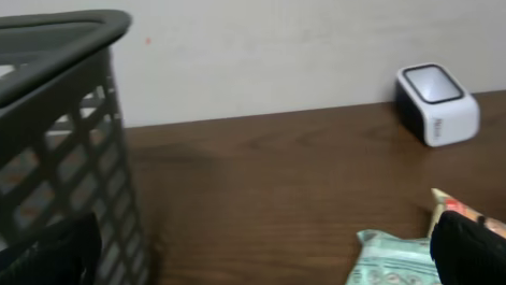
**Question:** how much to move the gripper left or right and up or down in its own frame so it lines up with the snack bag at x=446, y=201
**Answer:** 17.8cm right, 15.9cm down

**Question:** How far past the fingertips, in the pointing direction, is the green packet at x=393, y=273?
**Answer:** approx. 14.1cm

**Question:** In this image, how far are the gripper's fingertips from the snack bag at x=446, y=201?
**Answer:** approx. 30.7cm

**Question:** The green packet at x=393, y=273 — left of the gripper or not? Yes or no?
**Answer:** no

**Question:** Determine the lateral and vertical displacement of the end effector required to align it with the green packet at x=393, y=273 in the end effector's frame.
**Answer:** 11.6cm right, 19.6cm down

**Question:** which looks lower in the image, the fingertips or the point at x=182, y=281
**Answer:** the point at x=182, y=281

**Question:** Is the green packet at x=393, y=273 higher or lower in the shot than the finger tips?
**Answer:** lower

